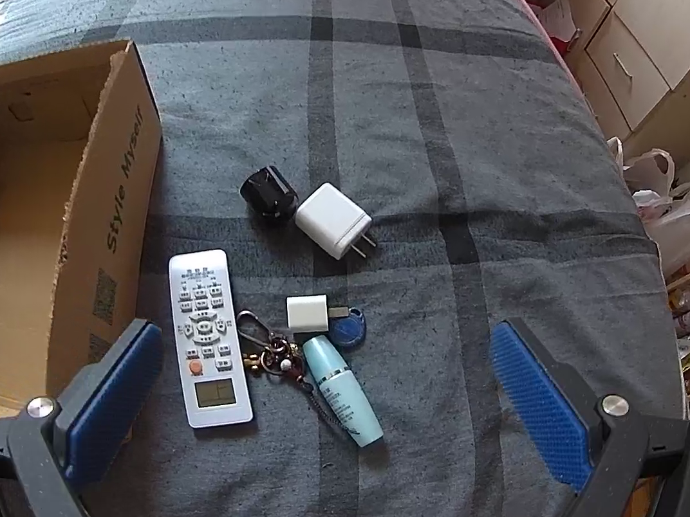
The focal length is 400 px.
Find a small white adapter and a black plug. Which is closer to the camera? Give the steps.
Small white adapter: at (308, 314), depth: about 27.6 cm
Black plug: at (267, 191), depth: about 31.4 cm
Compare the depths: 27.6 < 31.4
Closer: small white adapter
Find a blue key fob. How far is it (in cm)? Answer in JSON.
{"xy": [349, 328], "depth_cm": 29.0}
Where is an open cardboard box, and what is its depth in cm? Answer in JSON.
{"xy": [105, 211], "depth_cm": 24.0}
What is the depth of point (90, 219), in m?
0.217
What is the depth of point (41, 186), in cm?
32.2
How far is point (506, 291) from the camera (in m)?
0.312
